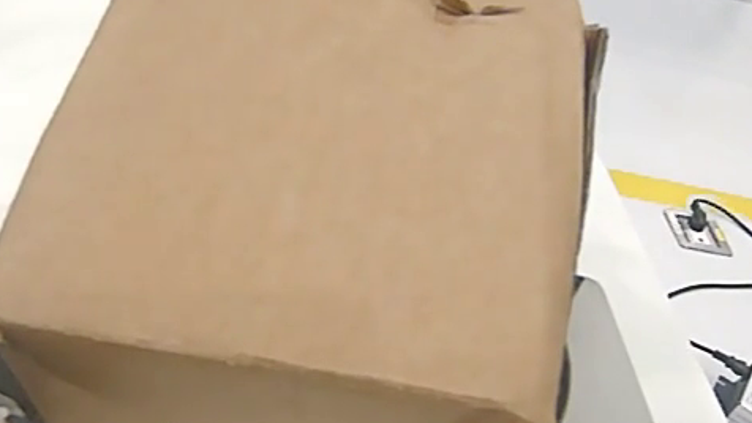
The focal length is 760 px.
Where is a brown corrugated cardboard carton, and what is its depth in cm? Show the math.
Pixel: (278, 284)
Endpoints: (3, 227), (569, 297)
Apparent size = √((569 − 3)² + (297 − 227)²) = 570 px
Real size ≈ 7.0 cm
Distance from the camera = focal length × real size ÷ apparent size = 760 × 7.0 ÷ 570 = 9.3 cm
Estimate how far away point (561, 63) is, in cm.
10.7
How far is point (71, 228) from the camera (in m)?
0.10
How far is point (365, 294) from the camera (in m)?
0.09
